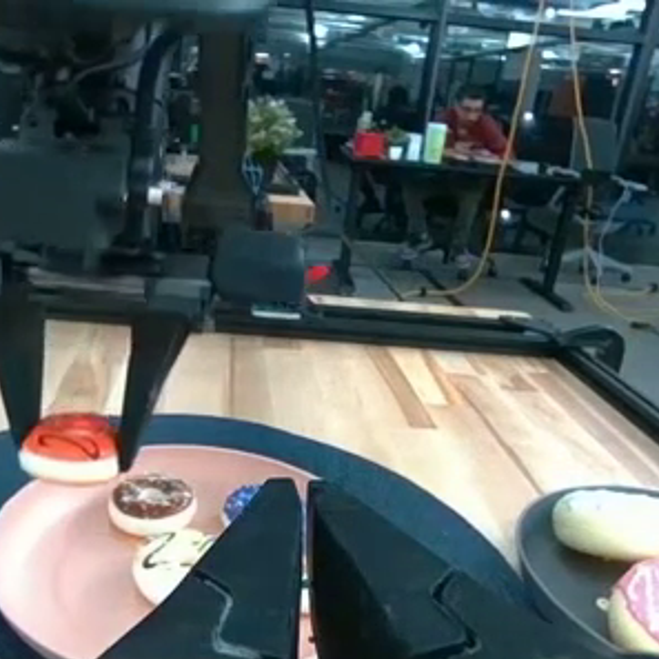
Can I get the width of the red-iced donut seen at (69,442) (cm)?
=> 4.1 cm
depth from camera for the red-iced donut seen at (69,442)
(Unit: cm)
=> 31.3 cm
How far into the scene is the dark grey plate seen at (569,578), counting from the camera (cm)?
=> 38.5 cm
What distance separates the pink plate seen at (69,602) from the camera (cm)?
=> 34.0 cm
